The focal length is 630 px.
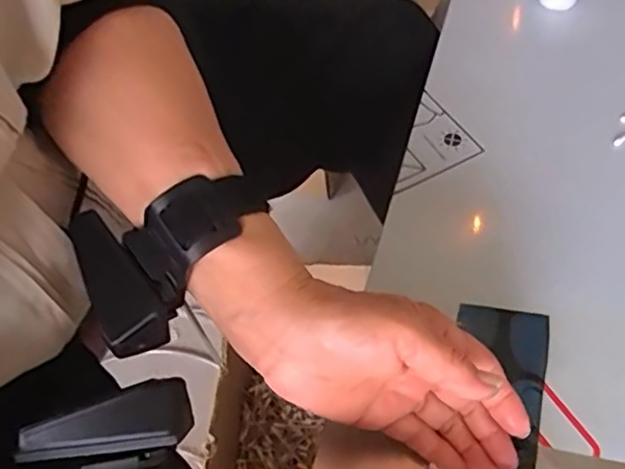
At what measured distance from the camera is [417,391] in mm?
327

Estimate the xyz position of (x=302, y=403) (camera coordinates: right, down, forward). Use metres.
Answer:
(-0.005, 0.086, 0.313)

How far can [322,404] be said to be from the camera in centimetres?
31.2

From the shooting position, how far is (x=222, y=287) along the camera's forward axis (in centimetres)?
30.8

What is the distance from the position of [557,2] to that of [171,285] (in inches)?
17.97

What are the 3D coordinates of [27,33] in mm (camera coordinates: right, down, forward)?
(-109, -76, 282)

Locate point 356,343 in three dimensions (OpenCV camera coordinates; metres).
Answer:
(0.020, 0.050, 0.284)

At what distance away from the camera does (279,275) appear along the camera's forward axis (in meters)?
0.30

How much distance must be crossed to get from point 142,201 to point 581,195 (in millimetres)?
312

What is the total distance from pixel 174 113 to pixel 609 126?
0.35 metres

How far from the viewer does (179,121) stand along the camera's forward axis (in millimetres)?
320

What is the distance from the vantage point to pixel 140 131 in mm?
317

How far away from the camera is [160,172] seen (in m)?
0.32

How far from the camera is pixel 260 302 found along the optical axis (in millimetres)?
297

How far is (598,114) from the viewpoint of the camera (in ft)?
1.65
